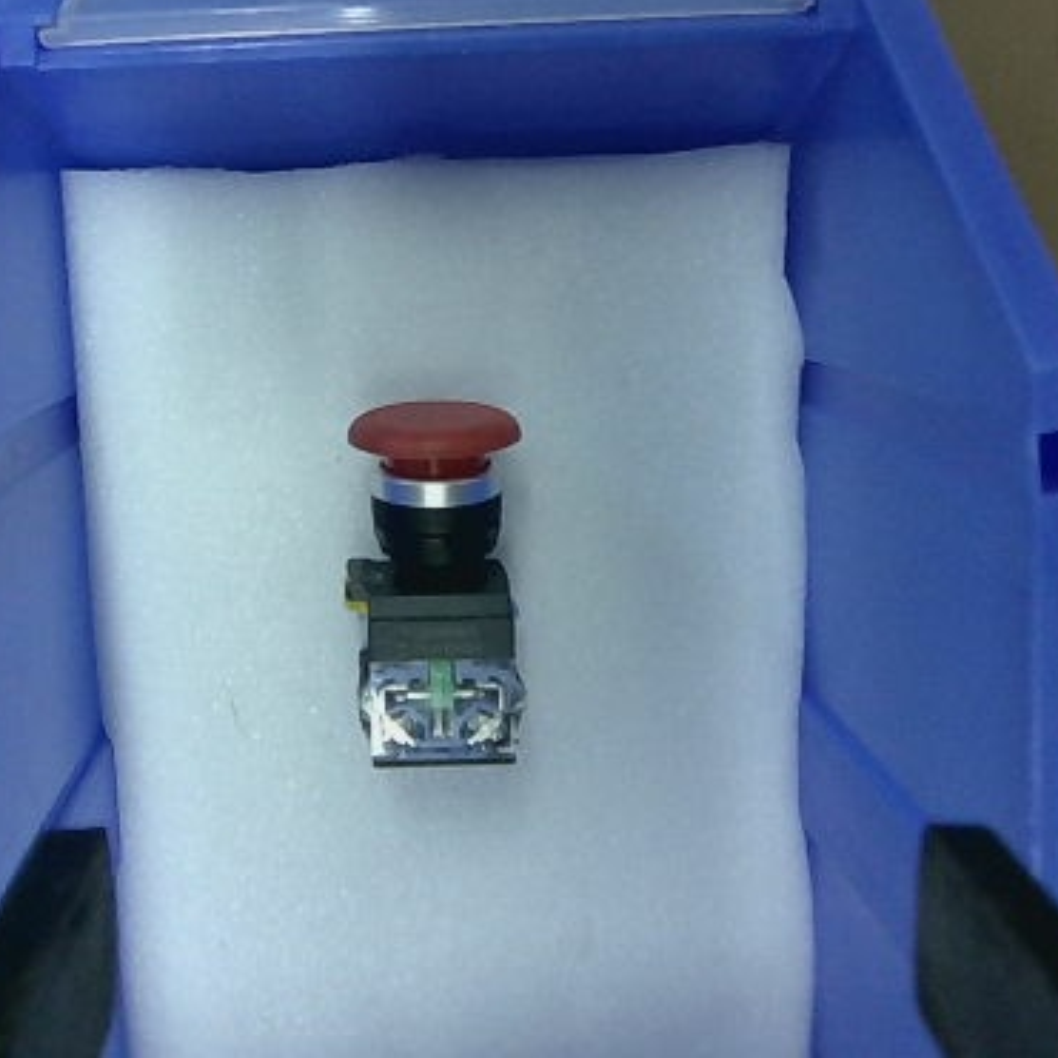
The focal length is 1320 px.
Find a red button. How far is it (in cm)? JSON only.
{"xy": [432, 443], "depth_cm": 28.2}
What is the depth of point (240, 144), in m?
0.304
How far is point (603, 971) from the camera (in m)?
0.332
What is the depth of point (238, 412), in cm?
31.5
